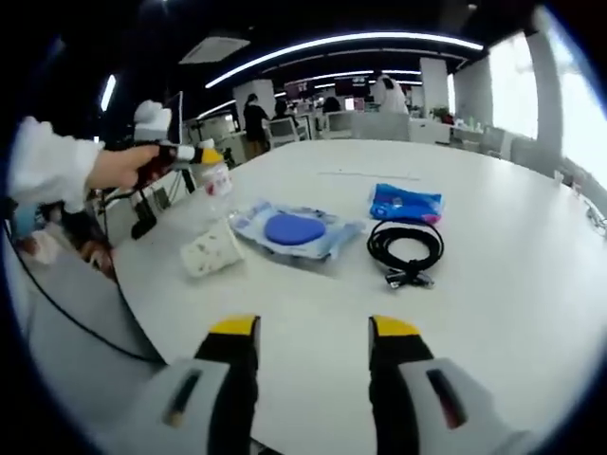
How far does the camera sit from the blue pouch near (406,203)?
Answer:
Roughly 0.335 meters from the viewpoint.
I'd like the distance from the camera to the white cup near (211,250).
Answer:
The camera is 0.240 meters from the white cup near (211,250).
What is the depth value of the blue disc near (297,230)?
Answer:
Roughly 0.311 meters.
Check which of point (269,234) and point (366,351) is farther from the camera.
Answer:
That would be point (269,234).
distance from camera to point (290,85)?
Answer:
Roughly 2.973 meters from the viewpoint.
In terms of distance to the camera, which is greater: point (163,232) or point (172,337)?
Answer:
Point (163,232) is further away.
